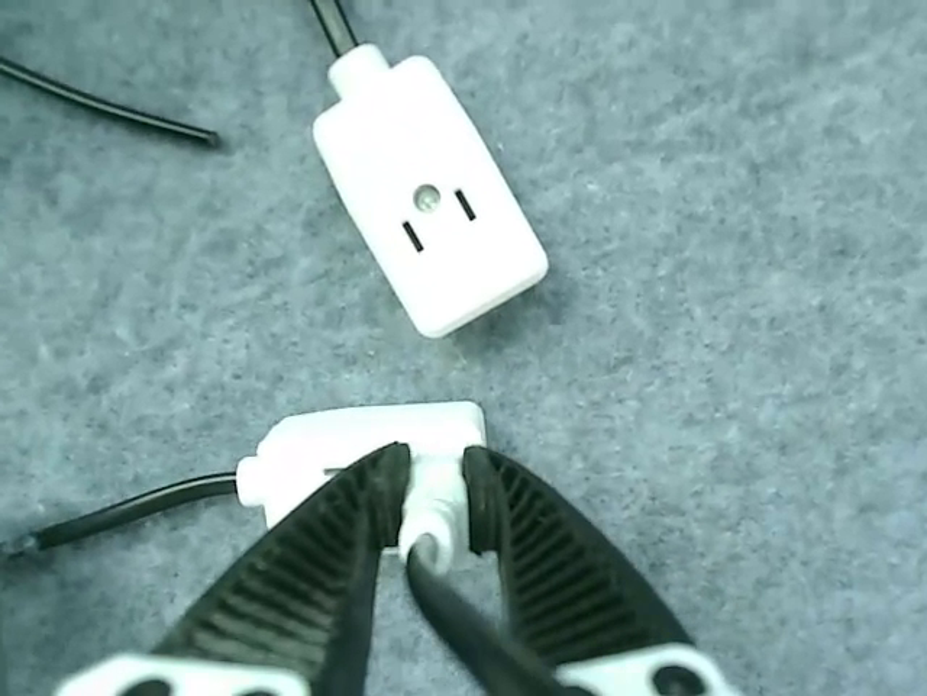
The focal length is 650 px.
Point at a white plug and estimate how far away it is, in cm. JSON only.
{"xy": [432, 206], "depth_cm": 8.5}
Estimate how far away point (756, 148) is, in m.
0.100
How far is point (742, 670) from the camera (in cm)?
13.9
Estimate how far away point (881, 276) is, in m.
0.107
